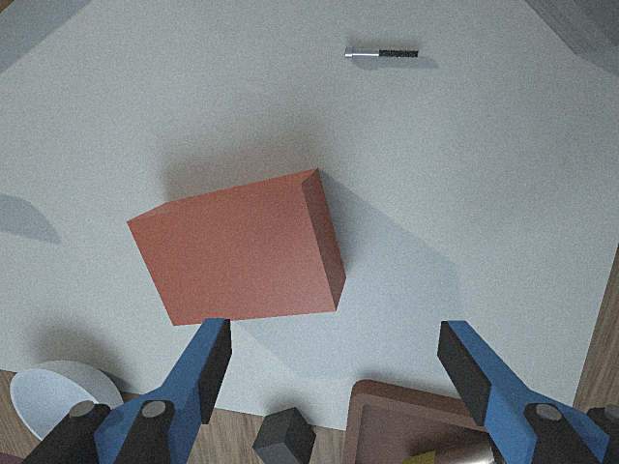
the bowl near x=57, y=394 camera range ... 10.2 in
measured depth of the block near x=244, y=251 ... 5.8 in
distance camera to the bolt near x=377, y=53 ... 5.2 in
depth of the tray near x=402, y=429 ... 7.7 in
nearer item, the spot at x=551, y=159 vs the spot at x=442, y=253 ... The spot at x=551, y=159
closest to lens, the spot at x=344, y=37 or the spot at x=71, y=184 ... The spot at x=344, y=37
